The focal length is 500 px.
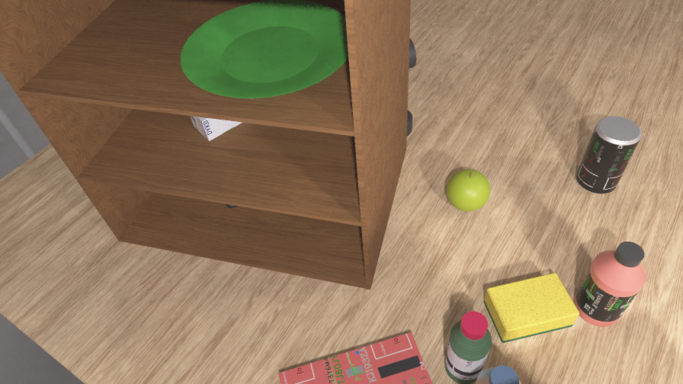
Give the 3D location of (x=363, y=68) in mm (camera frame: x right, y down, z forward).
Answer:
(21, -120, 493)

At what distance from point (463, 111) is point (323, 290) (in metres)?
0.485

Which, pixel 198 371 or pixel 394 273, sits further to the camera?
pixel 394 273

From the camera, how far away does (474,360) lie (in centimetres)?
60.3

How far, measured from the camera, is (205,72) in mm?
597

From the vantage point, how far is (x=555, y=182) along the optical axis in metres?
0.878

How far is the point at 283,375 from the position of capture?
2.195 ft

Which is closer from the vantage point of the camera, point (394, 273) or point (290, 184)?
point (290, 184)

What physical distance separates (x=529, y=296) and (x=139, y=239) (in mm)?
626

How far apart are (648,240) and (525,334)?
0.275 metres

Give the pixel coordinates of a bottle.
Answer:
(610, 284)

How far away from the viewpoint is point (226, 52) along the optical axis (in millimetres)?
636

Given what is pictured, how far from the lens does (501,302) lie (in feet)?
2.280

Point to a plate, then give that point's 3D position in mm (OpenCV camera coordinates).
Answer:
(266, 49), at (-95, -180, 635)

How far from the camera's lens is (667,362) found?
66.1cm

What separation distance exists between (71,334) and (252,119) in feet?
1.542

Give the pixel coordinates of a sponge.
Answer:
(530, 307)

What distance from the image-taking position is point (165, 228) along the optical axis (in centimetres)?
86.6

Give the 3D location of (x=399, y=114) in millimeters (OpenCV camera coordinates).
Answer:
(90, -121, 789)

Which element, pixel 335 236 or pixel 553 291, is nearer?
pixel 553 291

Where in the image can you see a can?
(607,154)
